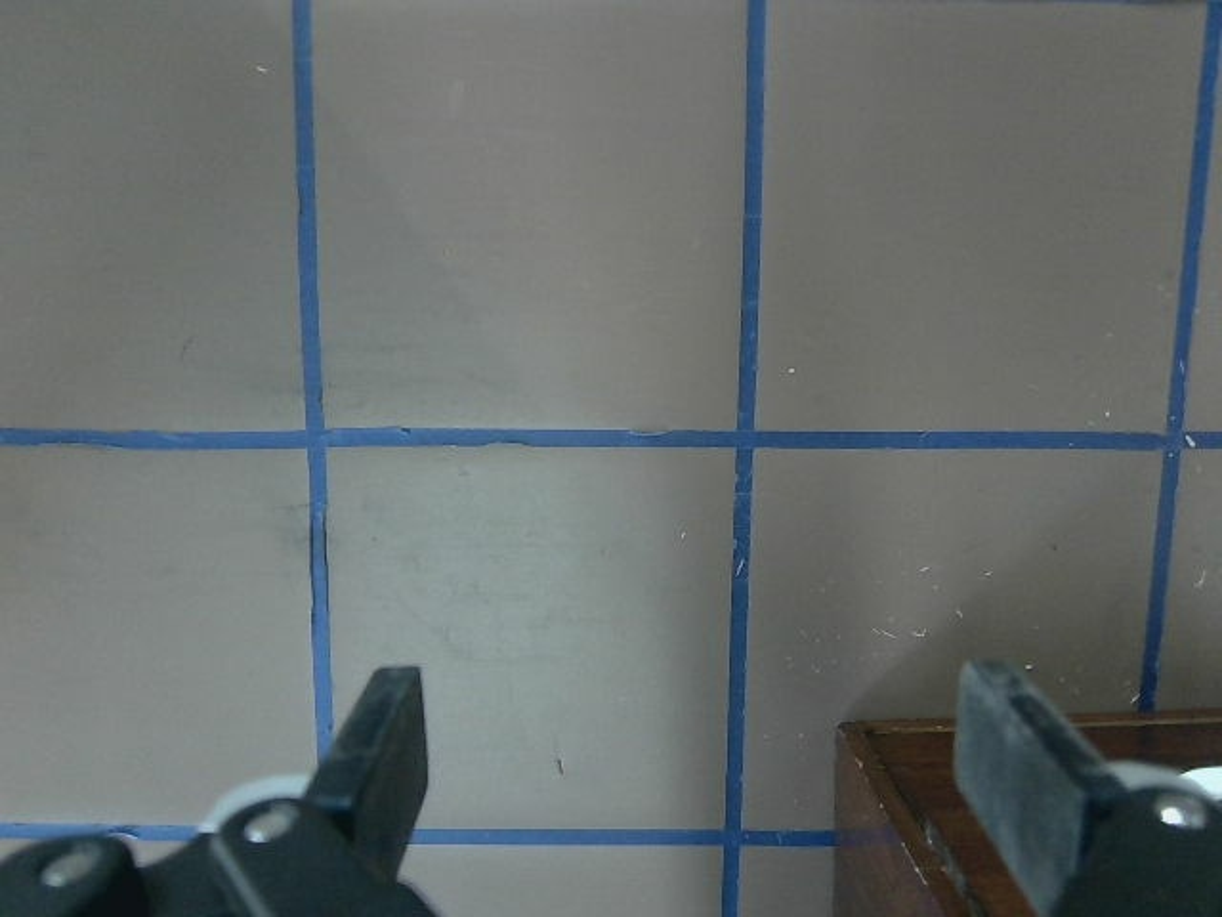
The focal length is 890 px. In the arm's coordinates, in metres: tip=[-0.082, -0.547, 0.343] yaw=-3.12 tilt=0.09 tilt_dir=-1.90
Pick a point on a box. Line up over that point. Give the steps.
Box: pixel (925, 805)
Where the gripper would land: (642, 453)
Offset right in the picture ≈ 0.133 m
Offset up in the picture ≈ -0.163 m
Picture right, in the arm's axes = (cos(yaw), sin(yaw)) = (cos(-3.12), sin(-3.12)) = (-1.000, -0.022)
Picture up, in the arm's axes = (-sin(yaw), cos(yaw)) = (0.022, -1.000)
Move = offset right · picture right + offset up · picture up = 0.133 · (-1.000, -0.022) + (-0.163) · (0.022, -1.000) = (-0.137, 0.160) m
New position = tip + move = (-0.082, -0.547) + (-0.137, 0.160) = (-0.219, -0.387) m
Distance to move = √((-0.137)² + 0.160²) = 0.211 m
Lined up before the move (within 0.02 m)? 0.211 ≥ 0.02, so no
